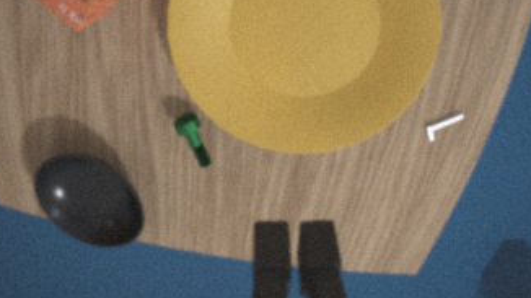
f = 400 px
In this image, how far are the gripper's fingertips from the hex key? (Unit: meters) A rough figure will do. 0.28
How far in the gripper's pointing direction does the plate at <303, 21> lie beyond the fingertips? (Unit: meters) A rough figure will do. 0.22
How far is the bolt laterally from where the fingertips are? (Unit: meters) A rough figure will do. 0.06 left
Moving forward 0.3m along where it's aimed, does the hand stay short of the bowl at <90, 199>? No
you're the gripper. is the spot at <253, 152> less than 0.52m from your fingertips? Yes
Find the distance between the bolt and the camera. (Unit: meters) A rough figure will do. 0.35
In this image, is the spot at <166, 233> less than 0.8m from the tips of the fingers? Yes
Exercise: find the lateral displacement from the fingertips to the bowl at <90, 199>. (Unit: meters) A rough figure will do. 0.19 left
